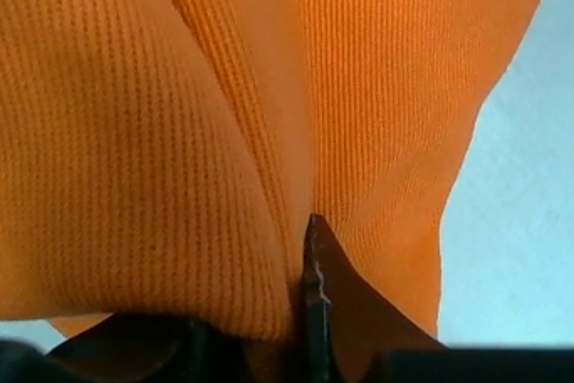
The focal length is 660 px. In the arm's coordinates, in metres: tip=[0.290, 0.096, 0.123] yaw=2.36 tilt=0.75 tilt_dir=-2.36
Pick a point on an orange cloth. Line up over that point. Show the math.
Orange cloth: pixel (120, 9)
Spot straight below the gripper: (276, 231)
Error right in the image ≈ -0.018 m
Error up in the image ≈ 0.044 m
Image right, in the arm's axes = (cos(yaw), sin(yaw)) = (cos(2.36), sin(2.36)) = (-0.710, 0.704)
Image up, in the arm's axes = (-sin(yaw), cos(yaw)) = (-0.704, -0.710)
Move = error right × image right + error up × image up = -0.018 × (-0.710, 0.704) + 0.044 × (-0.704, -0.710) = (-0.018, -0.044) m
New position = tip + move = (0.290, 0.096) + (-0.018, -0.044) = (0.272, 0.052) m
Length of the move = √((-0.018)² + (-0.044)²) = 0.048 m
Already lined up (within 0.02 m)? 0.048 ≥ 0.02, so no
